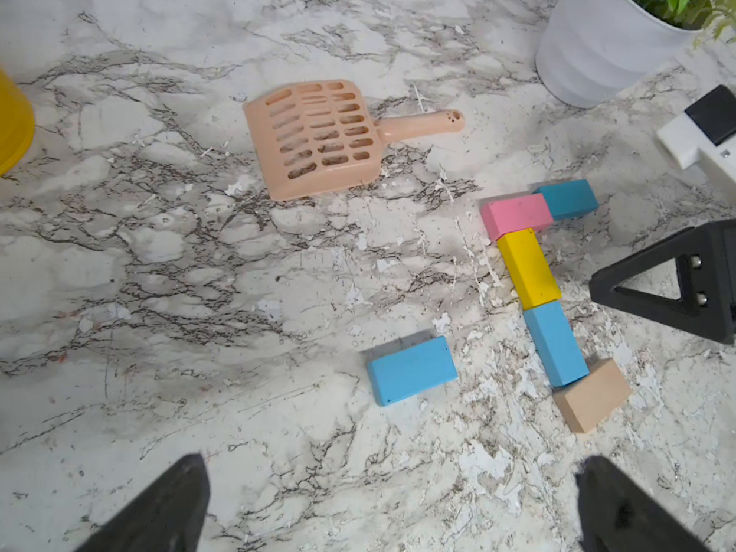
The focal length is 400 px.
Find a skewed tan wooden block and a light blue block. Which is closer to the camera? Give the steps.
Skewed tan wooden block: at (599, 392), depth ≈ 30.3 cm
Light blue block: at (418, 368), depth ≈ 27.2 cm
Compare the depths: 27.2 < 30.3
Answer: light blue block
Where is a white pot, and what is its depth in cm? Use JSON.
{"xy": [607, 41], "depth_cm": 36.6}
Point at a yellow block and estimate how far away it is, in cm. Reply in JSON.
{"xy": [520, 250], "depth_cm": 32.8}
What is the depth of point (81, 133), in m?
0.28
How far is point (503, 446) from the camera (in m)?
0.28
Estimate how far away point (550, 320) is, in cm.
31.3
